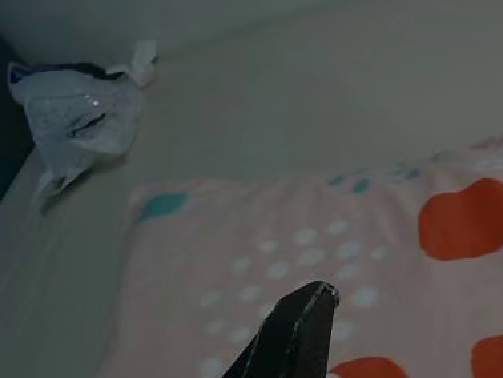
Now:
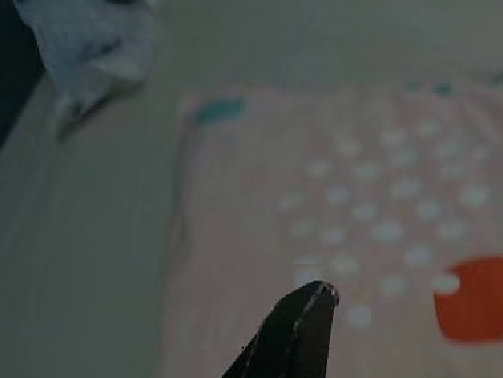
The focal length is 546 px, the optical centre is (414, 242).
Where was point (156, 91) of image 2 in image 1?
[133, 164]
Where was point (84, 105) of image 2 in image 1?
[66, 179]
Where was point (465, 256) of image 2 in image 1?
[349, 356]
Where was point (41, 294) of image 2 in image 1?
[12, 366]
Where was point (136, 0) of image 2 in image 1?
[123, 75]
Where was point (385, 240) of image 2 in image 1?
hidden
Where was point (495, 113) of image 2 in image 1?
[396, 214]
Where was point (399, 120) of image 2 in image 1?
[314, 219]
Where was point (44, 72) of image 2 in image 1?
[34, 146]
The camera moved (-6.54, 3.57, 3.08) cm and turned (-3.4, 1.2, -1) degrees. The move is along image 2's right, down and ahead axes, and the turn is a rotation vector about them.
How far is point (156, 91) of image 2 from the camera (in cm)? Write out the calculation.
Match in image 1: (133, 164)
Lens distortion: small
With the camera's turn undone = (133, 164) rotated by (3.4, -1.2, 1) degrees = (117, 124)
Parallax in x = 117 - 156 = -39 px
Pixels from centre = 117 - 414 = -297 px
Depth = (focal length × move right - pixels from centre × move ahead) / parallax = (546 × (-6.54) - (-297) × 3.08) / (-39) = (-3570.84 - (-914.76)) / (-39) = -2656.08 / (-39) = 68.1 cm
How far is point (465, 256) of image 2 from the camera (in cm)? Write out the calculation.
Match in image 1: (349, 356)
Lens distortion: small
With the camera's turn undone = (349, 356) rotated by (3.4, -1.2, 1) degrees = (336, 322)
Parallax in x = 336 - 465 = -129 px
Pixels from centre = 336 - 414 = -78 px
Depth = (focal length × move right - pixels from centre × move ahead) / parallax = (546 × (-6.54) - (-78) × 3.08) / (-129) = (-3570.84 - (-240.24)) / (-129) = -3330.6 / (-129) = 25.8 cm
